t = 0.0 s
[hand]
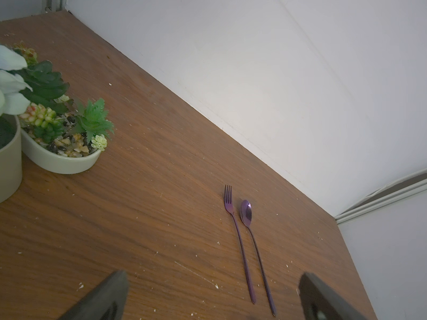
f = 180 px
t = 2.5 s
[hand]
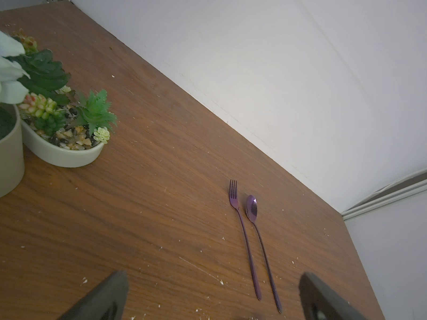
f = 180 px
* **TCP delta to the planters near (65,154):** left by 7 inches, up by 0 inches, forward by 6 inches
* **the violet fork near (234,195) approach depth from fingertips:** 12 inches
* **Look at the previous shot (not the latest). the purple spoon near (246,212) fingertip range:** 14 inches
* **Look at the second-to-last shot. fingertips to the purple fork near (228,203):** 14 inches
